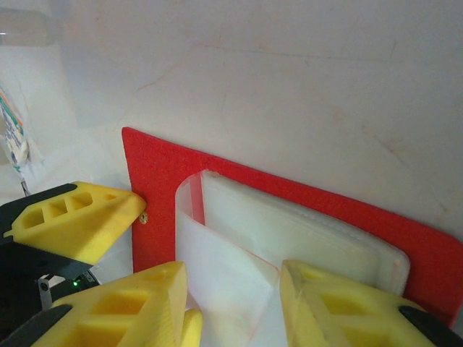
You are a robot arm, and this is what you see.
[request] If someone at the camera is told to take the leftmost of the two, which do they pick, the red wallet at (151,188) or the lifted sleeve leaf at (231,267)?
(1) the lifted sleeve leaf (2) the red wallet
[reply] 2
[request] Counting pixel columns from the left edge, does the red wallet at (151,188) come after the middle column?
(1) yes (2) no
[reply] 2
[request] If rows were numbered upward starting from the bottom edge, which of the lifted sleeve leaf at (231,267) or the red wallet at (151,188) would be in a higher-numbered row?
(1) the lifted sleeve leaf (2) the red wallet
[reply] 2
